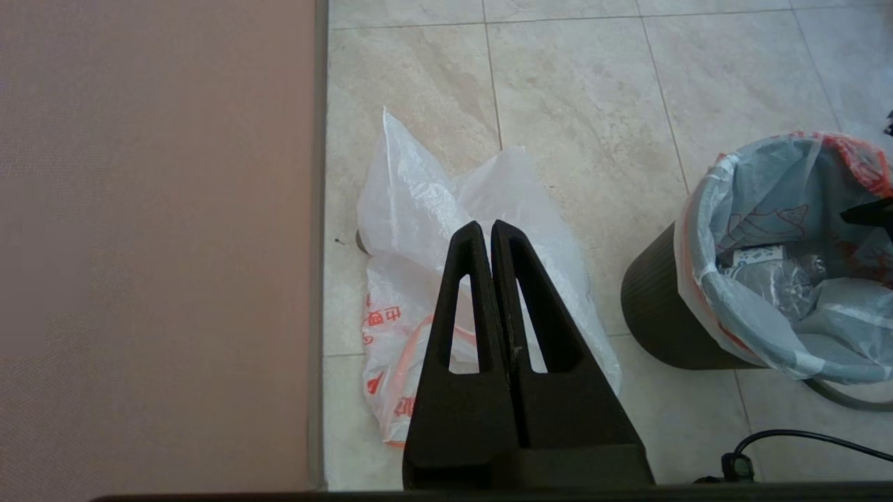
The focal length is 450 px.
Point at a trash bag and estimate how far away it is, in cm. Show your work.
Position in the image: (773, 194)
Edges: (783, 136), (783, 371)
Apparent size = 371 - 136 = 235 px
True size ~ 22.8 cm
Depth = focal length * true size / apparent size = 450 * 22.8 / 235 = 43.7 cm
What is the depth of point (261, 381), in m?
0.449
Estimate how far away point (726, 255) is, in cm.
52.1
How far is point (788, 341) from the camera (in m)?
0.394
